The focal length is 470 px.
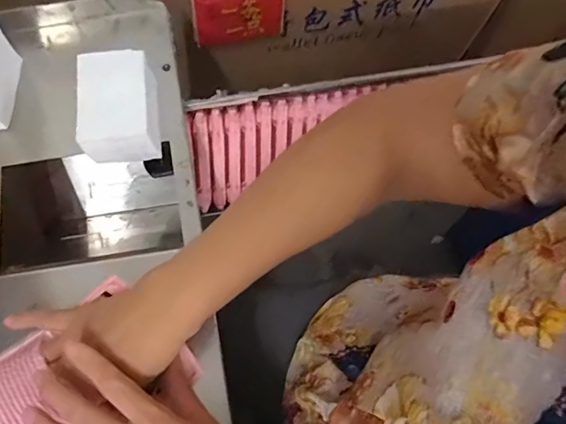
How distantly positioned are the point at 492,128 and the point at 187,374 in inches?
11.05

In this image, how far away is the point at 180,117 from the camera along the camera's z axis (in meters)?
0.50

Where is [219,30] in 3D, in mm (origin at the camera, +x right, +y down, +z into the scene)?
(-93, -250, 640)

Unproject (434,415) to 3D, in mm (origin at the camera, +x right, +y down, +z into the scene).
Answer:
(74, 104, 252)

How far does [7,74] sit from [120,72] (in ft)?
0.43

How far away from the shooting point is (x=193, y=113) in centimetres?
53.3

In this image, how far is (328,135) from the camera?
0.34 meters

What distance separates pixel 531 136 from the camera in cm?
25.9

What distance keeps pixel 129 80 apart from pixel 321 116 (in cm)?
22.8

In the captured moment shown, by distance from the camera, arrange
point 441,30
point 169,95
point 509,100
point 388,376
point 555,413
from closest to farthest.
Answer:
point 555,413
point 509,100
point 388,376
point 169,95
point 441,30

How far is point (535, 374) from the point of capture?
217mm

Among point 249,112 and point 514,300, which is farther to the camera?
point 249,112

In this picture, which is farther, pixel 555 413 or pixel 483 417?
pixel 483 417

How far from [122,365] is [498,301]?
0.788 ft

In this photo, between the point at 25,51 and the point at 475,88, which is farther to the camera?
the point at 25,51

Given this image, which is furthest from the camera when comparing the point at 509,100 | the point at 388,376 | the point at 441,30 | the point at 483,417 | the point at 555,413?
the point at 441,30

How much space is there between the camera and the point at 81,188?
58.4 cm

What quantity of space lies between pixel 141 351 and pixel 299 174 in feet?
0.56

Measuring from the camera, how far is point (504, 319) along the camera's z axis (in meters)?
0.24

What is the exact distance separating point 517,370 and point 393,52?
2.225 feet

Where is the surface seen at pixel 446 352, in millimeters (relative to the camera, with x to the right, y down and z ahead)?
(84, 76, 267)

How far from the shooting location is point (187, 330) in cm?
32.8

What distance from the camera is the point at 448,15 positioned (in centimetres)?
76.6
